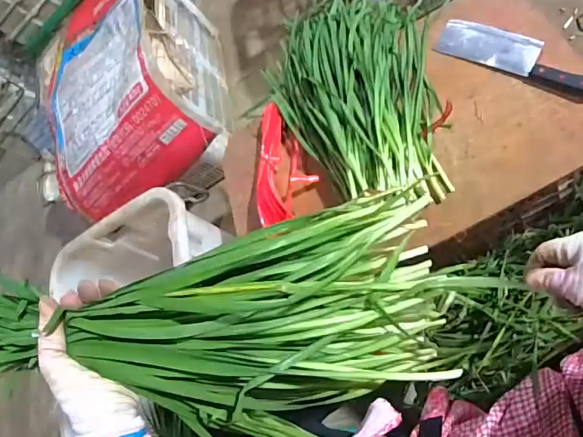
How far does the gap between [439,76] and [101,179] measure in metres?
0.792

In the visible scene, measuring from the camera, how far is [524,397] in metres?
0.507

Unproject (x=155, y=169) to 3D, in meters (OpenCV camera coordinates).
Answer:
(-0.308, -0.104, 1.037)

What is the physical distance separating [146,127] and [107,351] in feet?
2.277

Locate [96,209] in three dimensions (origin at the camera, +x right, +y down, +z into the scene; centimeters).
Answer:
(-50.7, -1.4, 115.5)

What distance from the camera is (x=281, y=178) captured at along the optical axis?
79.4cm

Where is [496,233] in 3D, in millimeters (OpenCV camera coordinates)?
(356, 31, 777)

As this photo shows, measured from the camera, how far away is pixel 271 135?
80.9 cm

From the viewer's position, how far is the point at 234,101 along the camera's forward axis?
4.468 feet

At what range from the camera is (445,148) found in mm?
641

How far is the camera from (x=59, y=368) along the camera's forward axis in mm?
357

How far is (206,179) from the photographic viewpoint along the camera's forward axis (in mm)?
1254

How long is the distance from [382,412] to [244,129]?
580 millimetres

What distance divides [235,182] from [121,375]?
0.557 m

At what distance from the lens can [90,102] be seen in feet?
3.480

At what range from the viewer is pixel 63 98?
1139mm
